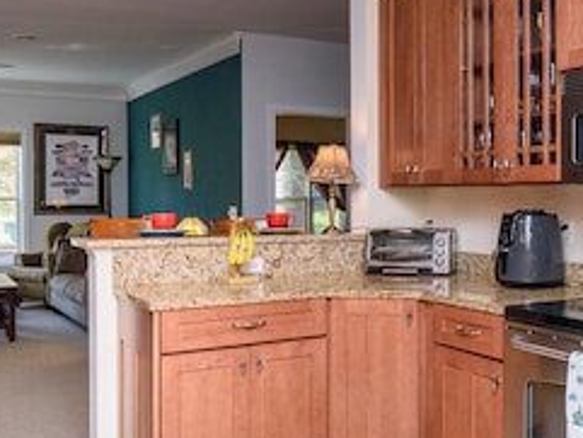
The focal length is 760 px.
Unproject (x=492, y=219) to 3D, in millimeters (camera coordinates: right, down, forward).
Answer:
(985, 0, 3608)

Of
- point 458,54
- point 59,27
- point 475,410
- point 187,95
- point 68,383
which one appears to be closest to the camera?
point 475,410

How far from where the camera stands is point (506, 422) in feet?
8.19

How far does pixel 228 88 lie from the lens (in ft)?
22.2

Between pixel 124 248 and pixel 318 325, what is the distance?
0.91 metres

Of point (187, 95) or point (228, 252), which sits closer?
point (228, 252)

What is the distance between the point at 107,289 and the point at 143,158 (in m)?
5.96

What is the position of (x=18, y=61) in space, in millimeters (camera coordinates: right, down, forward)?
(-2579, -1545, 8163)

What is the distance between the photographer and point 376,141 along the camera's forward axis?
3907 millimetres

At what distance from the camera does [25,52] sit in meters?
7.62

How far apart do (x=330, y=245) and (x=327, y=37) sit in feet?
10.1

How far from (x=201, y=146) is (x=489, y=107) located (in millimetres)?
4512

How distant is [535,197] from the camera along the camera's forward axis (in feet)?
10.9

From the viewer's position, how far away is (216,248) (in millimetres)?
3590

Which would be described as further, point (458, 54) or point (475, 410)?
point (458, 54)

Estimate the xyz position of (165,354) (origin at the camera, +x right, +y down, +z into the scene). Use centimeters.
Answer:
(-43, 49, 290)

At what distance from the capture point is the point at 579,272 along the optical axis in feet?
9.87

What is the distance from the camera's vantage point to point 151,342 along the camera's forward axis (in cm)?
293

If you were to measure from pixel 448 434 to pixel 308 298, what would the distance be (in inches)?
30.1

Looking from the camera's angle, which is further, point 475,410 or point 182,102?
point 182,102

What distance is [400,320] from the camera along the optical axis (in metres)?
3.06

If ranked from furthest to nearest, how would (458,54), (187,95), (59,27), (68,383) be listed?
(187,95) > (59,27) > (68,383) > (458,54)

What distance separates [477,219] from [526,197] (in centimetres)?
37
